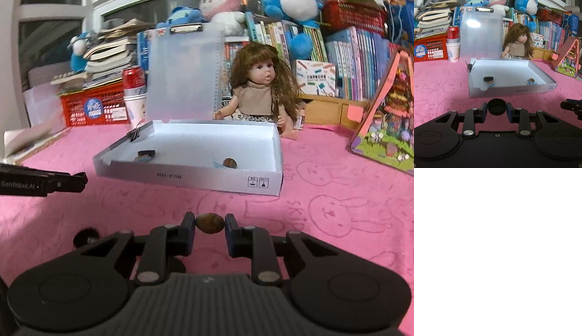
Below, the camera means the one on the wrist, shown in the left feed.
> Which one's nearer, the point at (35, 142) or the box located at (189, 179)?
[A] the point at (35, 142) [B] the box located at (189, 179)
B
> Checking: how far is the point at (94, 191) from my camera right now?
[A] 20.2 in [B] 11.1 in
B
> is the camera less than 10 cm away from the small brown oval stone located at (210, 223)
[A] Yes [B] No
B
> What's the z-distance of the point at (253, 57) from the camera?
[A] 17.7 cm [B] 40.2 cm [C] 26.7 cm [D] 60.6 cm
B
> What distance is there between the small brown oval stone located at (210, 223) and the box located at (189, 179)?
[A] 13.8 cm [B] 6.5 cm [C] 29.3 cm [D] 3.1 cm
A
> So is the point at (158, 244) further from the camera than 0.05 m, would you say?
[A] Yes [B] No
A
